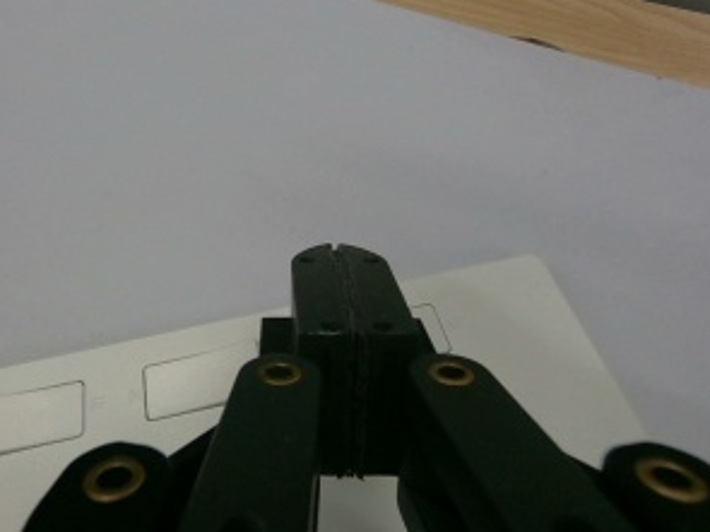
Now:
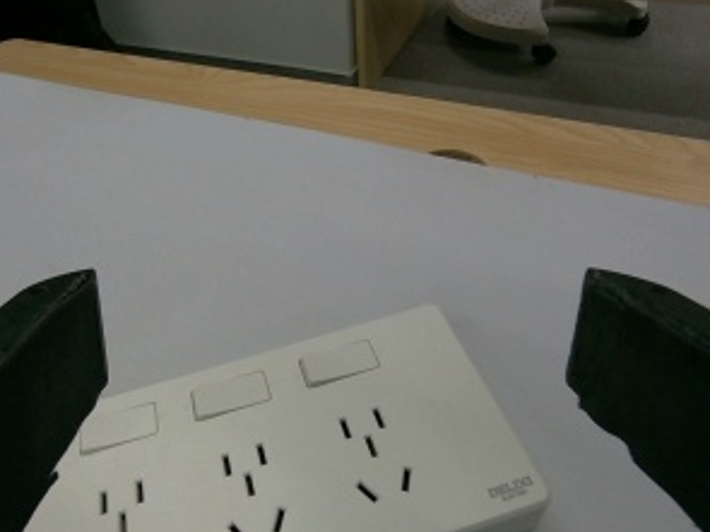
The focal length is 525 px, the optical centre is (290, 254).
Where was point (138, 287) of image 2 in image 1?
[82, 189]
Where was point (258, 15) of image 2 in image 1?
out of view
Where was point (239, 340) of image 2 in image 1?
[224, 280]
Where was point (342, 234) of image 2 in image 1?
[382, 136]
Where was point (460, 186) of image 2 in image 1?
[551, 83]
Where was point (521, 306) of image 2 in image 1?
[644, 263]
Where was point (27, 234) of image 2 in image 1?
out of view
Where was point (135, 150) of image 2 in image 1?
[97, 0]
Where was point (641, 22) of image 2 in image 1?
out of view
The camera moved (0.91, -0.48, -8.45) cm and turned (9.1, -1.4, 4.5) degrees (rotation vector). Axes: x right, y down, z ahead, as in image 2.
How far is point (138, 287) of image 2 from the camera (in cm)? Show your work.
Same point in image 1: (82, 189)
Lens distortion: small
Without the rotation = (82, 189) rotated by (-9.1, 1.4, -4.5) degrees = (96, 289)
Parallax in x = 96 - 138 = -42 px
Pixels from centre = 96 - 290 = -194 px
Depth = (focal length × move right - pixels from centre × move ahead) / parallax = (525 × 0.91 - (-194) × (-8.45)) / (-42) = (477.75 - 1639.3) / (-42) = -1161.55 / (-42) = 27.7 cm
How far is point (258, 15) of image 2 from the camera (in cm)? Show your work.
Same point in image 1: out of view, so can't triangulate
Depth ≈ 148.9 cm
